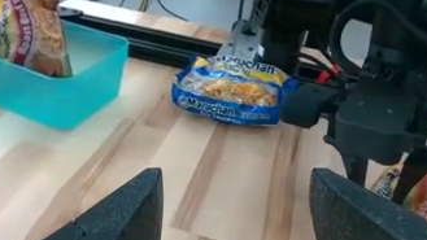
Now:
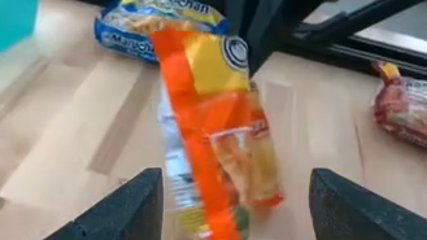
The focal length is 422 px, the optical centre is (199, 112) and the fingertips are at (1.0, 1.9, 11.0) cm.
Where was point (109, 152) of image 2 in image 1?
[188, 210]
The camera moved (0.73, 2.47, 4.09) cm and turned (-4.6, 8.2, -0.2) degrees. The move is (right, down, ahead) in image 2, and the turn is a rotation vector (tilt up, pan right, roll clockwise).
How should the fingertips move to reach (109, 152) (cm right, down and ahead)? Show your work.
In image 1: (188, 210)
Lens distortion: small
Without the rotation = (188, 210) rotated by (4.6, -8.2, 0.2) degrees = (127, 176)
Parallax in y = 176 - 152 = 24 px
Pixels from centre = 176 - 112 = 64 px
Depth = (focal length * move down - pixels from centre * move ahead) / parallax = (422 * 2.47 - 64 * 4.09) / 24 = (1042.34 - 261.76) / 24 = 780.58 / 24 = 32.5 cm
Right of the camera = (x - centre x) * depth / focal length = (109 - 199) * 32.5 / 422 = -6.9 cm
Down from the camera = (y - centre y) * depth / focal length = (152 - 112) * 32.5 / 422 = 3.1 cm
Offset = (right, down, depth) - fingertips = (-6.9, 3.1, 32.5) - (1.0, 1.9, 11.0) = (-7.9, 1.2, 21.5) cm
Between the fingers? no
